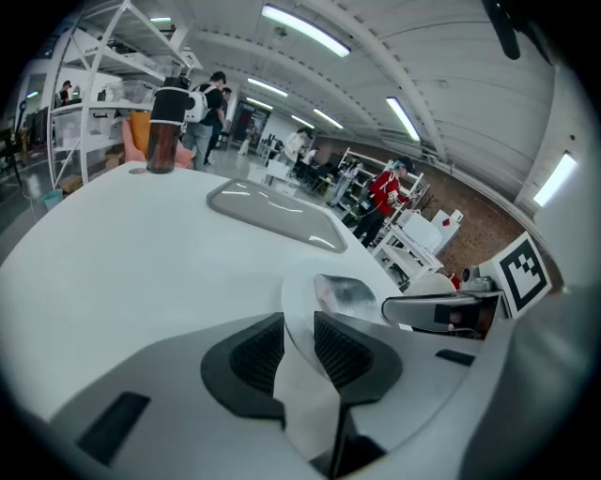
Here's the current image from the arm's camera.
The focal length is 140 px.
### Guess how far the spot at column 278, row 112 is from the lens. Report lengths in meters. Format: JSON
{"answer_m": 4.69}

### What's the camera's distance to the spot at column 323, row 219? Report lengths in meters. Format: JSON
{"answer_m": 0.48}

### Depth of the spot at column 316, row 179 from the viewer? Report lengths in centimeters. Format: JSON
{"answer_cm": 402}

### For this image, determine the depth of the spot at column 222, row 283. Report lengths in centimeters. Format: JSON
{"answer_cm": 16}

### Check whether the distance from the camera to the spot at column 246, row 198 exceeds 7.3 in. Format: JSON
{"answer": true}

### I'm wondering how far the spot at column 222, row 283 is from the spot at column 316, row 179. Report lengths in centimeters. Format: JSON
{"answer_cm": 434}

